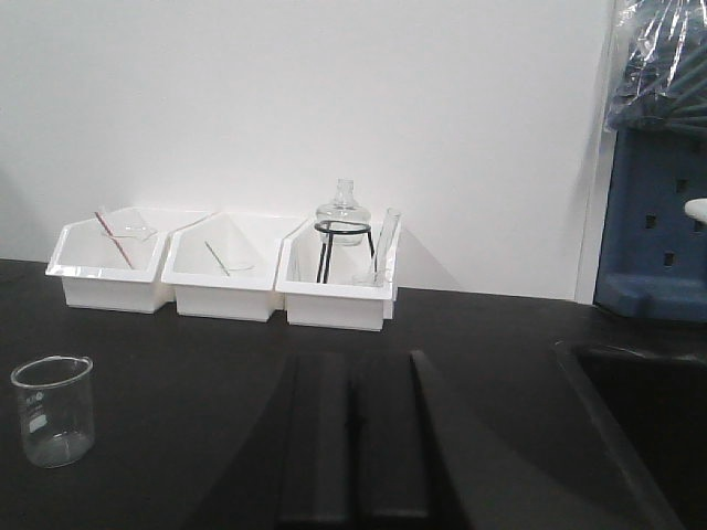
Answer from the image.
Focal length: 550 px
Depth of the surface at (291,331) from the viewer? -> 0.736 meters or so.
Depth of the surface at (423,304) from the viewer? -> 0.876 meters or so.
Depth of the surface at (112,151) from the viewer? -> 0.965 meters or so.
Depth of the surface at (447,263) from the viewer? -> 0.951 meters or so.
